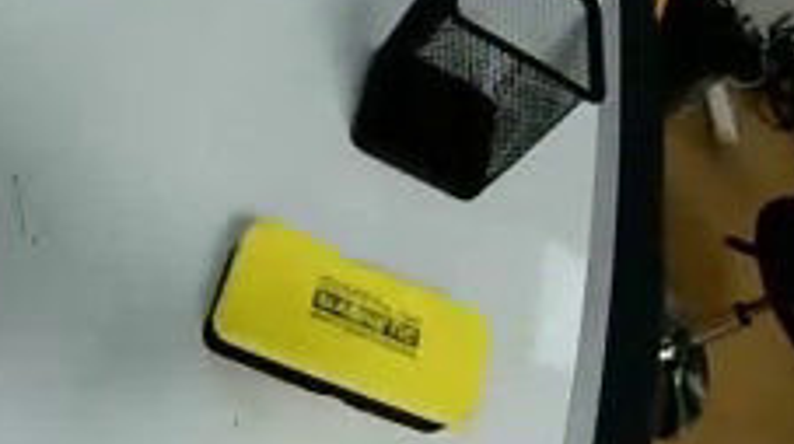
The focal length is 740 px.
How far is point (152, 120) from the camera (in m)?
0.32
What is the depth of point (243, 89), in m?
0.34
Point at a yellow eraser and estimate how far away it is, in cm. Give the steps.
Location: (327, 323)
Edges: (225, 279), (482, 382)
Apparent size = √((482 - 225)² + (382 - 279)²) = 277 px
Actual size ≈ 10.9 cm
Depth = focal length · actual size / apparent size = 740 · 10.9 / 277 = 29.1 cm
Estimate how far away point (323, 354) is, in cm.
26.6
